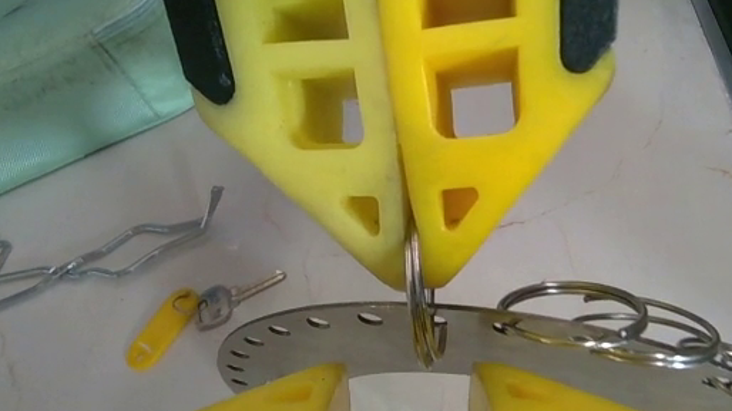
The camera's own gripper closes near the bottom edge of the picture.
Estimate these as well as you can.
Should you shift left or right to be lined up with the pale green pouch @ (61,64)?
left

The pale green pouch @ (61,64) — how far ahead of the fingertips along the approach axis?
31.9 centimetres

